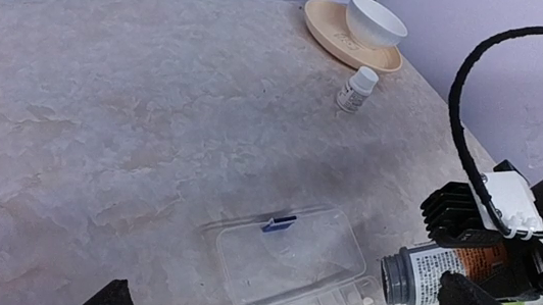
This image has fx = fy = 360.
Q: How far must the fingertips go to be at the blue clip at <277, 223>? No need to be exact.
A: ~21 cm
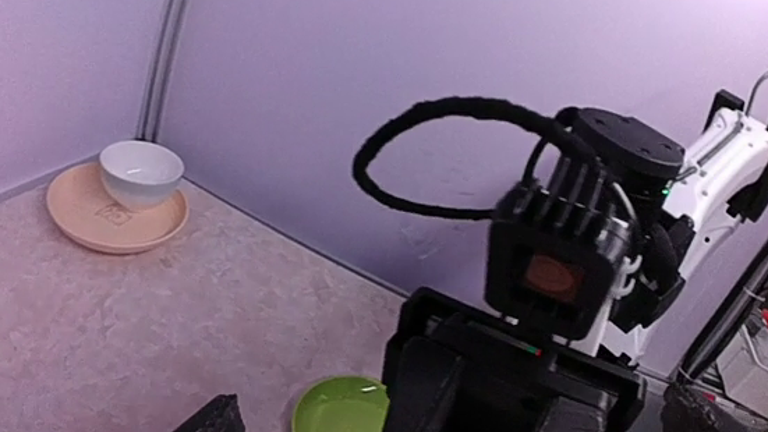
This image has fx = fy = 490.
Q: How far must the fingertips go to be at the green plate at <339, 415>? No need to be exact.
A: ~41 cm
